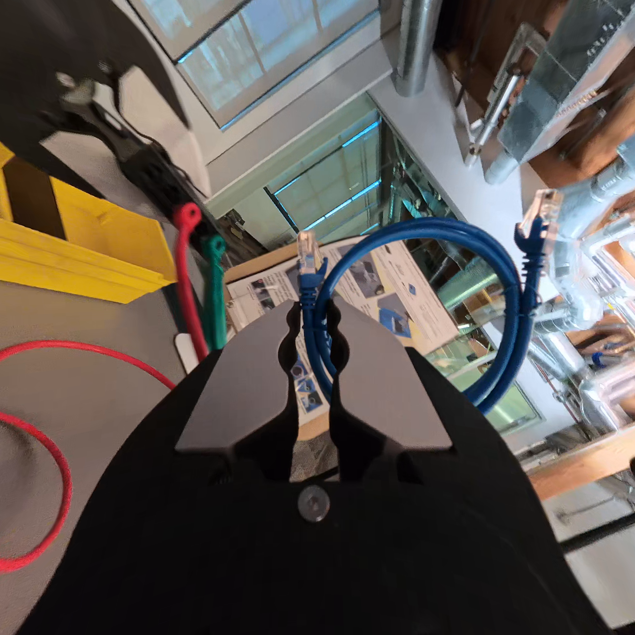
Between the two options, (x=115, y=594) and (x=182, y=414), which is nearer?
(x=115, y=594)

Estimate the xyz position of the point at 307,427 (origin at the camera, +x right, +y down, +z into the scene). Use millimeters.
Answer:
(-17, 183, 445)

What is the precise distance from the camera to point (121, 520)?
5.1cm

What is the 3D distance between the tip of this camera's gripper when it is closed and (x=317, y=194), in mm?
5344

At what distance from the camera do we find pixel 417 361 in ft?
0.294

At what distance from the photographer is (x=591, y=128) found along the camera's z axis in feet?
7.158

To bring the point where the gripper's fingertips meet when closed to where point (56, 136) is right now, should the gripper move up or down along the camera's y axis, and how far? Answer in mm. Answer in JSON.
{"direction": "up", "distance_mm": 96}

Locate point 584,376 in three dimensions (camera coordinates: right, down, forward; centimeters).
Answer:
(279.8, 62.2, 279.2)

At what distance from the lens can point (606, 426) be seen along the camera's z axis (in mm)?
2432

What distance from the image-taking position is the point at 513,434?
3.505 meters

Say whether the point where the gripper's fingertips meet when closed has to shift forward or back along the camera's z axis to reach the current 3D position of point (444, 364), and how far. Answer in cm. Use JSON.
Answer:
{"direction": "forward", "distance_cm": 394.5}

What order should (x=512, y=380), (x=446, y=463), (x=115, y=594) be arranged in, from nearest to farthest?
(x=115, y=594) < (x=446, y=463) < (x=512, y=380)

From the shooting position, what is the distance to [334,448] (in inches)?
124.69

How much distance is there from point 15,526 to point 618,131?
11.677 ft

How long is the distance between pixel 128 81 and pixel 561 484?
338.6 centimetres

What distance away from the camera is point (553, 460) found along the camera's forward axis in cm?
236.6

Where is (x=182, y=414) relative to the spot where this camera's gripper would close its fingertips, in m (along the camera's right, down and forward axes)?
(-0.035, 0.033, -0.074)

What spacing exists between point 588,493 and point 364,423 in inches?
229.22

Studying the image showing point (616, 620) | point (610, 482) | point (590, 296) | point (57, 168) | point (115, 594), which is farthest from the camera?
point (616, 620)

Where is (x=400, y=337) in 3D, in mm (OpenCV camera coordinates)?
(159, 39, 514)

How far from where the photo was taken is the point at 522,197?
2.554 metres

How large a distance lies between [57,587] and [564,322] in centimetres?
324.5

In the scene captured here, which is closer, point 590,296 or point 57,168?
point 57,168

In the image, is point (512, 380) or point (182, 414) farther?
point (512, 380)

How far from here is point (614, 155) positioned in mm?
2173

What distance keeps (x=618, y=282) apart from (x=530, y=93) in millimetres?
1506

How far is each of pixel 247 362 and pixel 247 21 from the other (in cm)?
349.3
